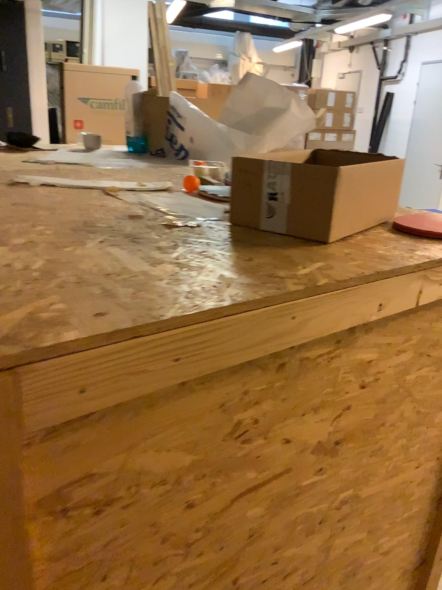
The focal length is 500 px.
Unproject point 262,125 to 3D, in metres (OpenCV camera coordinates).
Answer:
(0.16, -0.67, 1.97)

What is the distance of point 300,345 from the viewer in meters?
0.65

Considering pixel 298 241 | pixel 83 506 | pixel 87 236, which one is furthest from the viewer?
pixel 298 241

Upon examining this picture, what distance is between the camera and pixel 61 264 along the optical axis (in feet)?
2.05

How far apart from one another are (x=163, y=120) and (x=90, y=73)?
2.18 meters

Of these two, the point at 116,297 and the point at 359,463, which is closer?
the point at 116,297

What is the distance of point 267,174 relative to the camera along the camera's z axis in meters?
0.83

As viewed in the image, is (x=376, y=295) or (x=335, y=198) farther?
(x=335, y=198)

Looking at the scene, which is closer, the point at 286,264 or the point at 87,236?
the point at 286,264

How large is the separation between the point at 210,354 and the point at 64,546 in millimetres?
248

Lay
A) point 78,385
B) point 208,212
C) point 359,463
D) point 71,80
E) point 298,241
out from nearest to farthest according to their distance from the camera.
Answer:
point 78,385
point 298,241
point 359,463
point 208,212
point 71,80

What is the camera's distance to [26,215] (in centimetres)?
87

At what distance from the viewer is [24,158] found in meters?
1.67

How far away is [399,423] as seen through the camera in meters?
0.92

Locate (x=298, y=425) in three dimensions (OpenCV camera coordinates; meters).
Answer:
(0.11, 0.19, 0.72)

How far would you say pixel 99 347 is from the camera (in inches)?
17.8

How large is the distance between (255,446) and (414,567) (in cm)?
80

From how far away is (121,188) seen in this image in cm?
117

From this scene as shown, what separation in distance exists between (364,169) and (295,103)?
4.04 ft

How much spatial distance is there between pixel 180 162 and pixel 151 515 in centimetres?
161

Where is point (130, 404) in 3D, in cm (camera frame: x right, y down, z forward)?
(-9, 11, 52)

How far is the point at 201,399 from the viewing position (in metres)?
0.58

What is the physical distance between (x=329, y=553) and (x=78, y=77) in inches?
158
